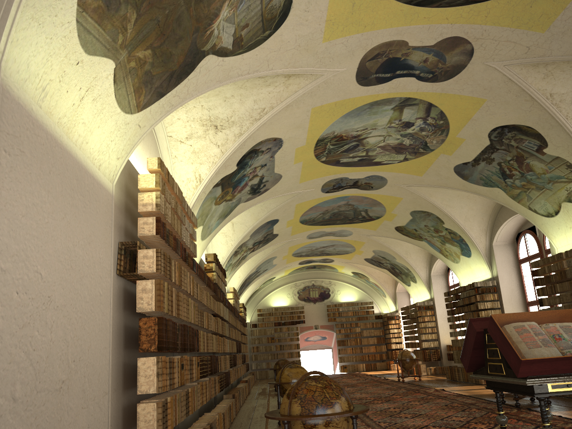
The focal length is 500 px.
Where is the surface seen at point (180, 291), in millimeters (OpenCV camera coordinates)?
(-2047, 1311, 9628)

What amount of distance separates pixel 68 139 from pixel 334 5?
16.5 feet

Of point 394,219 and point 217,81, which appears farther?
point 394,219

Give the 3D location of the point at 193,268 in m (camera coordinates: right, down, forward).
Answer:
(-1.99, 0.96, 10.69)

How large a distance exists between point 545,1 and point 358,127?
5584 mm

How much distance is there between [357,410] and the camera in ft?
18.7

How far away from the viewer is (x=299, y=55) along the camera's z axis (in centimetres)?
926

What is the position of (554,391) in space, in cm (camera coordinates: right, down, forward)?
(310, 193, 571)

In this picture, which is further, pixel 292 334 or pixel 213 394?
pixel 292 334

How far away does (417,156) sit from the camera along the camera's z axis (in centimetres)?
1551

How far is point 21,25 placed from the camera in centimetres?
428

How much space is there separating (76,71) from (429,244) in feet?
65.7

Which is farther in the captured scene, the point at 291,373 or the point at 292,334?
the point at 292,334

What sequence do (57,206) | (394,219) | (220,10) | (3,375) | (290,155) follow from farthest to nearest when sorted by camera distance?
(394,219) → (290,155) → (220,10) → (57,206) → (3,375)

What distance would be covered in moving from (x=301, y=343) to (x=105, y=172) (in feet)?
107

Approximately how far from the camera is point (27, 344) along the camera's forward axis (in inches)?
170

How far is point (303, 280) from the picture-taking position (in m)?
37.0

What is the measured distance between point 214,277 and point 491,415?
8359 millimetres

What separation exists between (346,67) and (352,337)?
2759 cm

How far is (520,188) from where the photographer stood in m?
14.9

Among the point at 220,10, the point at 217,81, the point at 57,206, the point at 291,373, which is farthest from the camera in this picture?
the point at 291,373

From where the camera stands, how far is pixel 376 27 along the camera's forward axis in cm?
922

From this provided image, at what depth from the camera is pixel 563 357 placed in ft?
18.2
